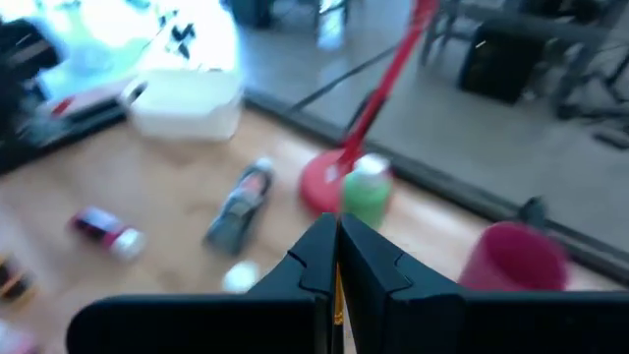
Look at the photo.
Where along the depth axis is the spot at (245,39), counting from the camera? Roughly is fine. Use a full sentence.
Looking through the camera, the spot at (245,39) is about 3.2 metres away.

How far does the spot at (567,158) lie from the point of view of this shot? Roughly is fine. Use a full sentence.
Along the camera's viewing axis, the spot at (567,158) is 1.9 metres out.

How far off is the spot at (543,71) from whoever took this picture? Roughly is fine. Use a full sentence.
In camera coordinates, the spot at (543,71) has a depth of 2.4 metres.

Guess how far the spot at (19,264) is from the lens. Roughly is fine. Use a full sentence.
Along the camera's viewing axis, the spot at (19,264) is 0.4 metres out.

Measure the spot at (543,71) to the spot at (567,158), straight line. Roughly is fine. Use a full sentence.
In the real scene, the spot at (543,71) and the spot at (567,158) are separated by 0.9 metres, point to point.

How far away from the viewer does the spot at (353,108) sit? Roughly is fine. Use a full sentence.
From the lens, the spot at (353,108) is about 2.3 metres away.

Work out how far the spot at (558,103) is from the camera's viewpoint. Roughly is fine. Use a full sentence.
The range from the camera to the spot at (558,103) is 2.4 metres.

